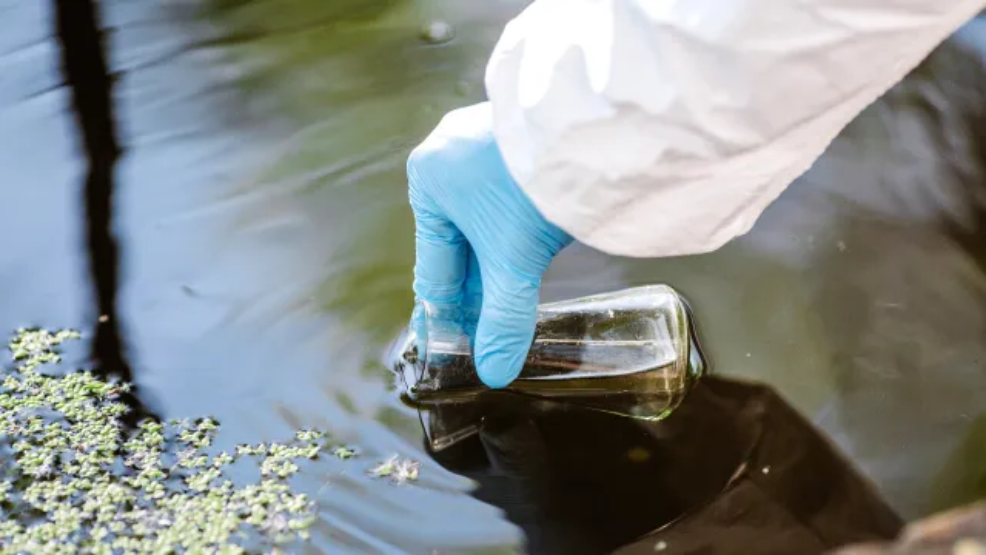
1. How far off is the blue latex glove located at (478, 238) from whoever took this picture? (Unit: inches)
roughly 25.5 in
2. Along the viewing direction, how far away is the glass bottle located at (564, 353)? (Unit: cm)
roughly 68.8 cm
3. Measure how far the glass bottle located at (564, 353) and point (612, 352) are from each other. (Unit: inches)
roughly 0.9 in
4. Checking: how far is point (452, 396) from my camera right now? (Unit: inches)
roughly 26.9 in
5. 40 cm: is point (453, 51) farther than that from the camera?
yes
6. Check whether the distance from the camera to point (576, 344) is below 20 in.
no
